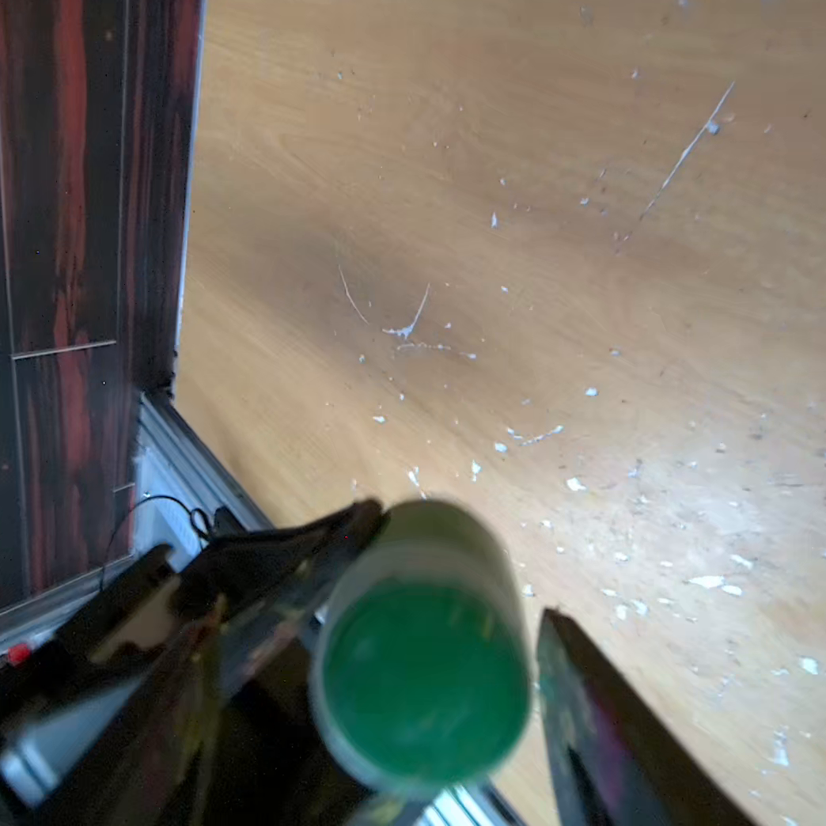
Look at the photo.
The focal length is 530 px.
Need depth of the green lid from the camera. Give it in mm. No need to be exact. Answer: 82 mm
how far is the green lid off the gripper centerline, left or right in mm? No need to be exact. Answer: 6 mm to the right
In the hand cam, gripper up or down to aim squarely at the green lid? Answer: Up
